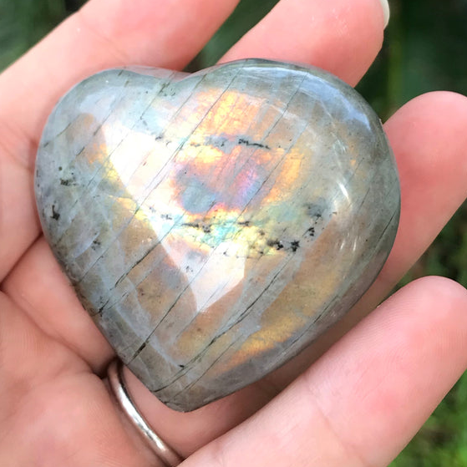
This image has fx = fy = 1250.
Seen from the camera, the silver ring at pixel 138,418 lies at a depth of 7.6 inches.
The distance from the silver ring at pixel 138,418 to the labradorite heart at pixel 215,215 is 1.5 inches.
Taking depth into account, the spot at pixel 191,291 and the spot at pixel 83,370 are 1.2 inches apart.
The z-distance from the camera to the labradorite heart at pixel 215,215 is 6.9 inches.
Straight-line distance, the spot at pixel 44,283 to the spot at pixel 267,343: 1.7 inches.
Seen from the camera, the spot at pixel 191,291 lies at a depth of 6.9 inches.
The distance between the lens and the spot at pixel 44,283 is 7.9 inches.
